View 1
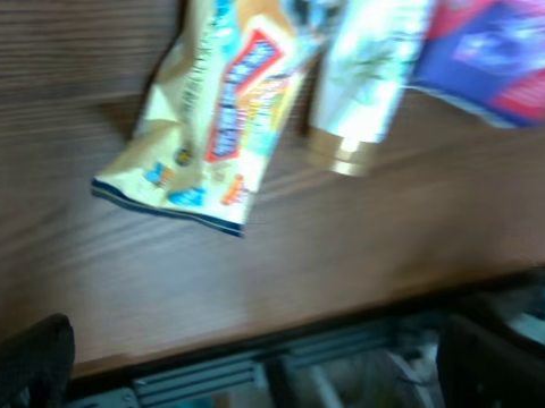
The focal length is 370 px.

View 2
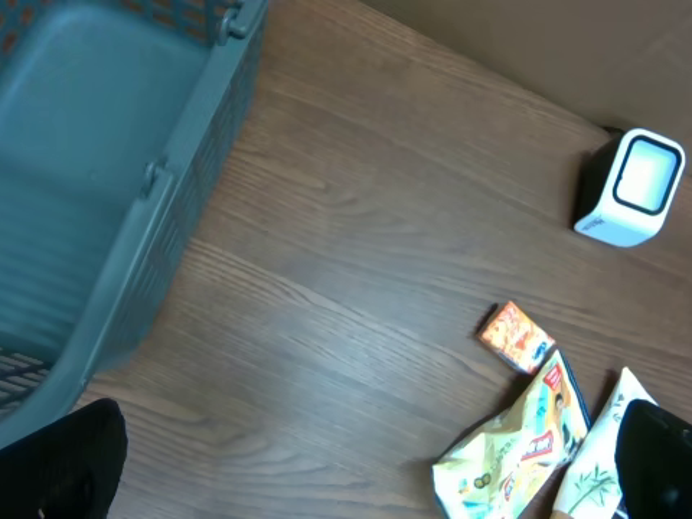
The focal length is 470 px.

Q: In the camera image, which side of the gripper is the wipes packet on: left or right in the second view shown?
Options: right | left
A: right
